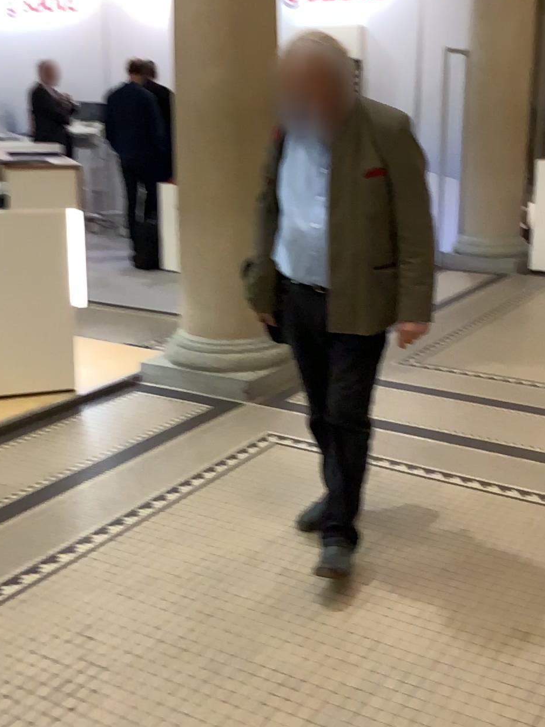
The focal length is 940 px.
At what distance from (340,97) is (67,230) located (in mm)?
2198

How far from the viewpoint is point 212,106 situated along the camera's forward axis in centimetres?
458

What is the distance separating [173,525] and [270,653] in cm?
88

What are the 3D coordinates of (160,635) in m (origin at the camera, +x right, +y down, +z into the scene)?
(-0.32, 0.77, 2.73)

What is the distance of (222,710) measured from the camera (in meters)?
2.40

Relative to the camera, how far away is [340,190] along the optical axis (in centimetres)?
282

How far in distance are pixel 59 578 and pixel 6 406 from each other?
67.2 inches

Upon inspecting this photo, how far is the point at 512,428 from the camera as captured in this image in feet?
14.2

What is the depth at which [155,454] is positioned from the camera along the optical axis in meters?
4.07

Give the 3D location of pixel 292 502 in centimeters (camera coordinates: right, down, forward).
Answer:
(8, 53, 359)

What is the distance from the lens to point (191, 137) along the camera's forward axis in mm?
4672

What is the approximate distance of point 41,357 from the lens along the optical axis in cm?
475

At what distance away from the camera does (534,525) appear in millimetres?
3393

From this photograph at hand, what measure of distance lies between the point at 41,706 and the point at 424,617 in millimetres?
1094

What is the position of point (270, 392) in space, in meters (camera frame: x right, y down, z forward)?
(-0.01, 0.15, 4.77)

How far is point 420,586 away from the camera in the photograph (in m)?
2.97
